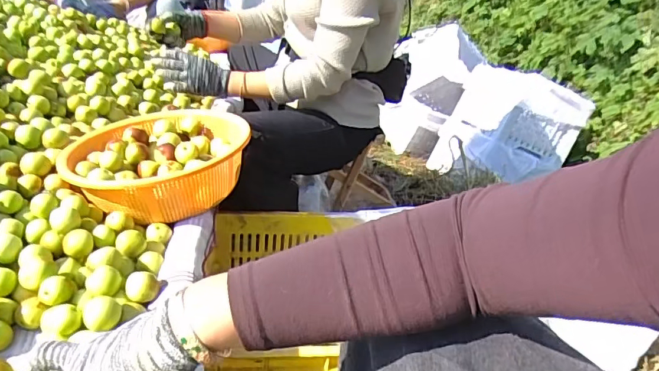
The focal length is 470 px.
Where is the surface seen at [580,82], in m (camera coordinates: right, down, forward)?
(1.039, -0.426, 1.946)

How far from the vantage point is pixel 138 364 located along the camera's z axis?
1.062 feet

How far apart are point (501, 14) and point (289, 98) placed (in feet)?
5.996

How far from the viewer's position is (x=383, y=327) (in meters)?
0.338

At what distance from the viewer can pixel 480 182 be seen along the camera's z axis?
1.407 meters

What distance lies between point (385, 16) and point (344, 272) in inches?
29.54

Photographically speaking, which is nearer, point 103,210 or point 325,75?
point 103,210

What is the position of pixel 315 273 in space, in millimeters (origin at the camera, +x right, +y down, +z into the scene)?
(-10, 63, 335)

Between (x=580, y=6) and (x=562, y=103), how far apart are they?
0.641 m

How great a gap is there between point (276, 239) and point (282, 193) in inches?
3.91

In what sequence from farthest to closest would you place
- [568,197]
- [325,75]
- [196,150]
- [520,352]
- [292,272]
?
[325,75] → [196,150] → [520,352] → [292,272] → [568,197]

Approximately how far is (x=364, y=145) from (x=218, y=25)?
0.473 m

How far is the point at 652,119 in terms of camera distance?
4.865ft

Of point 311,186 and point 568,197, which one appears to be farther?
point 311,186

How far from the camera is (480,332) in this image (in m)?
0.378

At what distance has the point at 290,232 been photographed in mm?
954

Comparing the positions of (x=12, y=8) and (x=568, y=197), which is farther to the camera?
(x=12, y=8)

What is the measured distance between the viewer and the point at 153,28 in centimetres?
107.7

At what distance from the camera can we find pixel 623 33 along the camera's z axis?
1.739 meters

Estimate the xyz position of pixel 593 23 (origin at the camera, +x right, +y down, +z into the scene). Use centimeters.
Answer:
(104.1, -63.9, 185.5)

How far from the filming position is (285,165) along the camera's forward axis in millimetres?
914

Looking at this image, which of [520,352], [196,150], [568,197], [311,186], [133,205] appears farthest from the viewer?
[311,186]

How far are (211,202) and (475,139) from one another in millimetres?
1223
